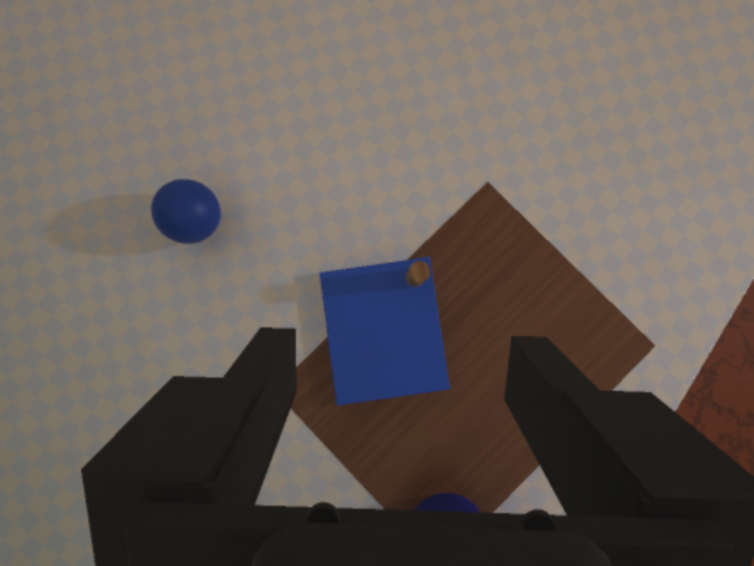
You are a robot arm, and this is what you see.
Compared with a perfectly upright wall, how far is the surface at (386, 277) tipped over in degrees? 90°
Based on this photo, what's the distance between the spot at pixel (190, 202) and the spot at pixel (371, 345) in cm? 19.5 centimeters
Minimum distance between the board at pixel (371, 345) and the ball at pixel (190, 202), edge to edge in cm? 9.9 centimeters
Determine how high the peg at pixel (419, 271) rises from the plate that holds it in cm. 4.8 centimeters
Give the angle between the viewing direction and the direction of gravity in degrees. 5°
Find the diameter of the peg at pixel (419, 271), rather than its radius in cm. 1.7 centimeters
